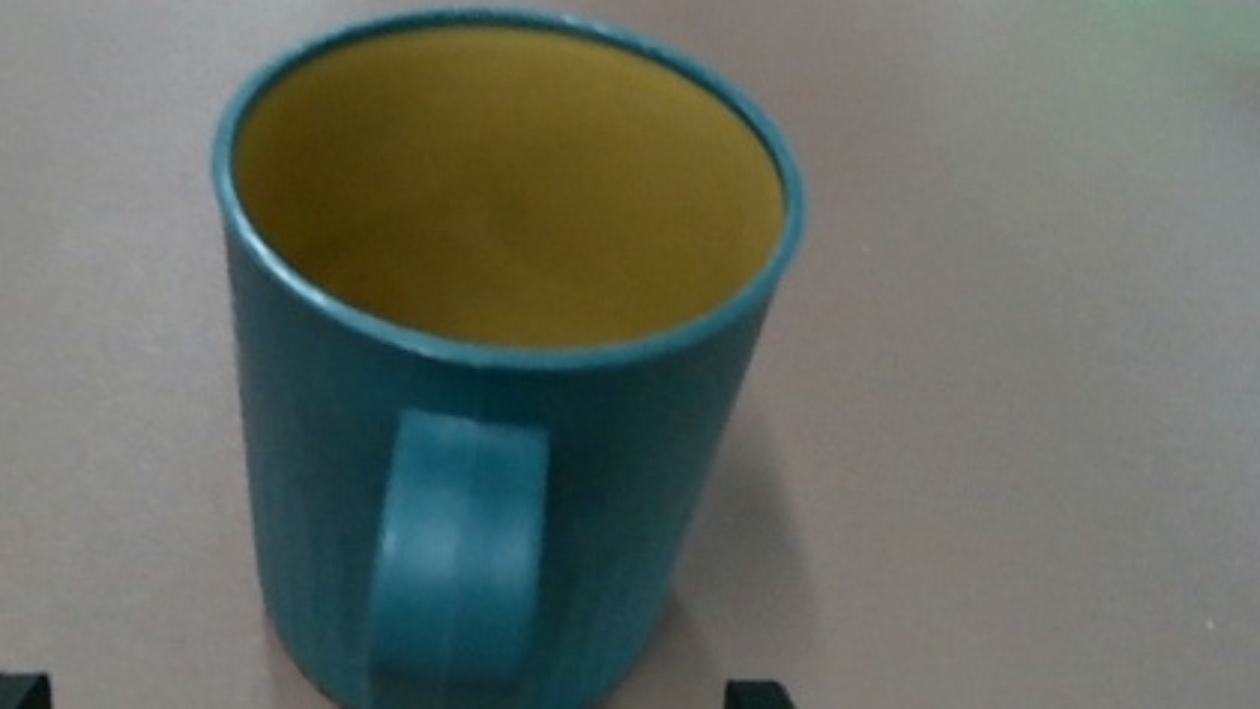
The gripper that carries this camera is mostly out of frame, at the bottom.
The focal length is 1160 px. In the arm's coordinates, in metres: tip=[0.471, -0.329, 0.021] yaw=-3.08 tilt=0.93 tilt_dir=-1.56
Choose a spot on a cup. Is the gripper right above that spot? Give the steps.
Cup: at (504, 369)
Going straight down, the gripper lands at: (391, 699)
Error right in the image ≈ 0.011 m
Error up in the image ≈ 0.008 m
Image right, in the arm's axes = (cos(yaw), sin(yaw)) = (cos(-3.08), sin(-3.08)) = (-0.998, -0.062)
Image up, in the arm's axes = (-sin(yaw), cos(yaw)) = (0.062, -0.998)
Move = error right · image right + error up · image up = 0.011 · (-0.998, -0.062) + 0.008 · (0.062, -0.998) = (-0.010, -0.009) m
Goal = tip + move = (0.471, -0.329) + (-0.010, -0.009) = (0.461, -0.338) m
Distance to move = √((-0.010)² + (-0.009)²) = 0.013 m
Lined up (within 0.02 m)? 0.013 < 0.02, so yes
